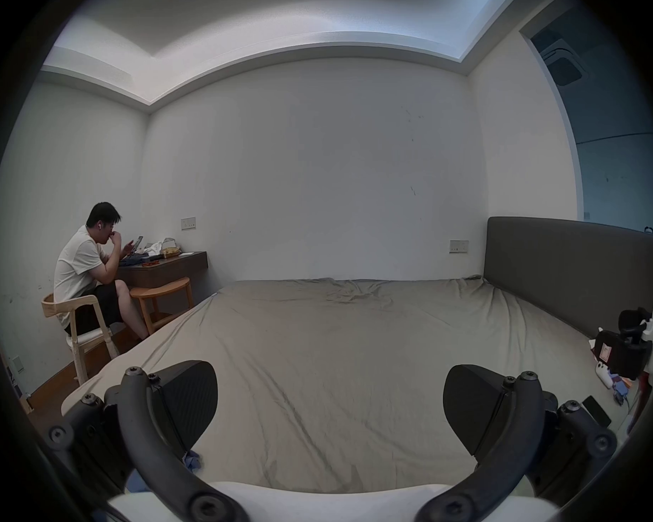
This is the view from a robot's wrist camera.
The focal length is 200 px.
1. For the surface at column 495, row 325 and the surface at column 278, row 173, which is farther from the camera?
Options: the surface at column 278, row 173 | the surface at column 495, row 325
the surface at column 278, row 173
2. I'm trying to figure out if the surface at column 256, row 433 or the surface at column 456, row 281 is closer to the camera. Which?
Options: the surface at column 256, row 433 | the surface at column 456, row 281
the surface at column 256, row 433
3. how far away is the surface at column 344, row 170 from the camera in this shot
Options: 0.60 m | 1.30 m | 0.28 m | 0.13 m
1.30 m
